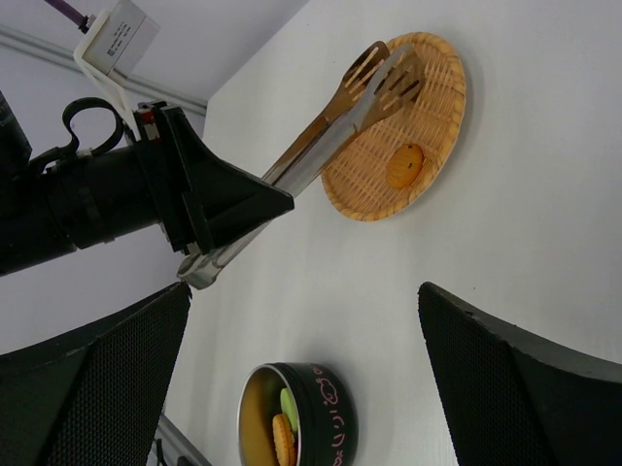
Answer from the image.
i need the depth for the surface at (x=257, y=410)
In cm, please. 40.4cm
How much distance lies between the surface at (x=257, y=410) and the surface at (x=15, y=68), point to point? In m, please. 0.806m
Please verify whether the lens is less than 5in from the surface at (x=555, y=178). No
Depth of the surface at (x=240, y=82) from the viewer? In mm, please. 750mm
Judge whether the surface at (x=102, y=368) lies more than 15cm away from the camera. No
